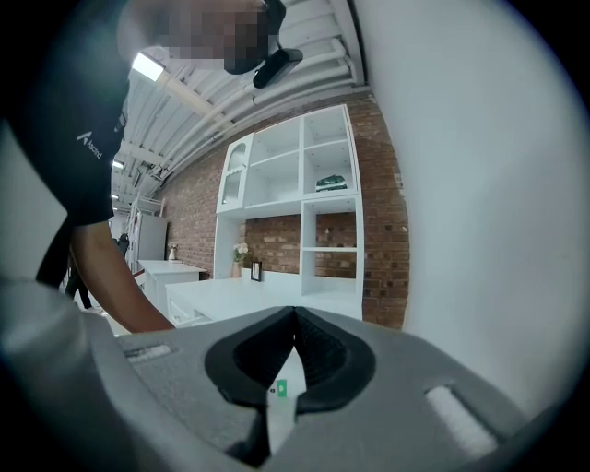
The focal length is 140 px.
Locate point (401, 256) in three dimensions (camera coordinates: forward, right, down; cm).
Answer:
(75.6, 67.5, 14.5)

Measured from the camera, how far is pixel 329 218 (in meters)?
0.978

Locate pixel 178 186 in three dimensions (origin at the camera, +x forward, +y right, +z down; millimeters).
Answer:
(2318, -2456, -995)

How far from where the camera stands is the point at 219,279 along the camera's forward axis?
993 millimetres

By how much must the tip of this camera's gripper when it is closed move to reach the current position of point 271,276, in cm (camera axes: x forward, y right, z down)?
(90.5, -17.5, 26.3)

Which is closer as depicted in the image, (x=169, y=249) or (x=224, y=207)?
(x=224, y=207)

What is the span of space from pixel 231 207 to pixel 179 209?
2.074 m

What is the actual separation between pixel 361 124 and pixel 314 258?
1.195 m

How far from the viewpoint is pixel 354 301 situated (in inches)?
23.80

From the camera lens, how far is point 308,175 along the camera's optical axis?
0.811m

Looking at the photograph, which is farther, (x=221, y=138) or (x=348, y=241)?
(x=221, y=138)

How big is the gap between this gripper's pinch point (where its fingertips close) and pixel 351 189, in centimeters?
64.7

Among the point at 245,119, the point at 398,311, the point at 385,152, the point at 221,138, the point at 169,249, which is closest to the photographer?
the point at 398,311

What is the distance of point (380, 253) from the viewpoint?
81.7 cm

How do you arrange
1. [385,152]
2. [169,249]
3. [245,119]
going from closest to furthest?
[385,152] < [245,119] < [169,249]

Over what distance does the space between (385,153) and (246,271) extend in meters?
1.472

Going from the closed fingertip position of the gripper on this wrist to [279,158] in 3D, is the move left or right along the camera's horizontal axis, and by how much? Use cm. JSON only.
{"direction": "left", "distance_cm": 9.8}

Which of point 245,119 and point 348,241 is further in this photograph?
point 245,119

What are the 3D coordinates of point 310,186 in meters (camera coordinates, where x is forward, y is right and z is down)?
(0.830, 0.090, -0.294)

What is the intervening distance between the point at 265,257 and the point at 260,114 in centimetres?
172.0

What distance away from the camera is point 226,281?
96.2 cm

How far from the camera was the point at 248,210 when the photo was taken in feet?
3.147

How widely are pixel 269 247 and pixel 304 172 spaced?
2.207ft

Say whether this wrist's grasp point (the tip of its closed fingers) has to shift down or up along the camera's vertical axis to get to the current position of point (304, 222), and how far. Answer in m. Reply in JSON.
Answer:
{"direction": "up", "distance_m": 0.114}

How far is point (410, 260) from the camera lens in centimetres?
71.5

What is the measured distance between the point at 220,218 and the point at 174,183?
109.08 inches

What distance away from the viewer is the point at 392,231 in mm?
800
